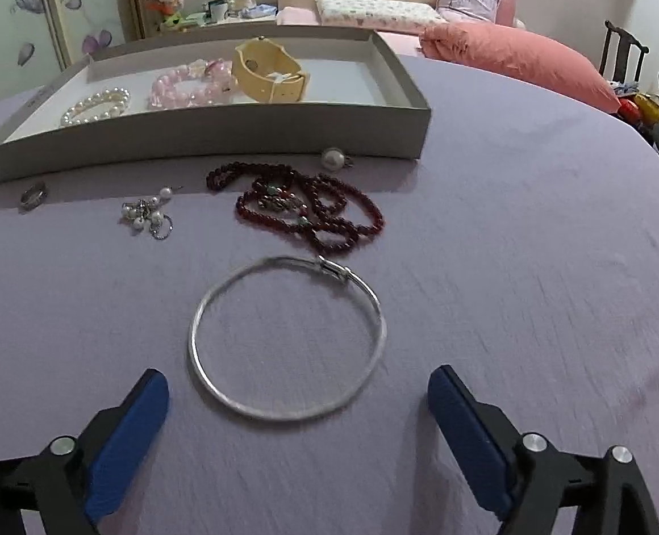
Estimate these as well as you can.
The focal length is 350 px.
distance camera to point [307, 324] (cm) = 12.9
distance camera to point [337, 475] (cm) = 9.6
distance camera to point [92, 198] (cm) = 16.6
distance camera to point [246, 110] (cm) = 16.8
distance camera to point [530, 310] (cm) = 14.0
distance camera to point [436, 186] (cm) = 18.8
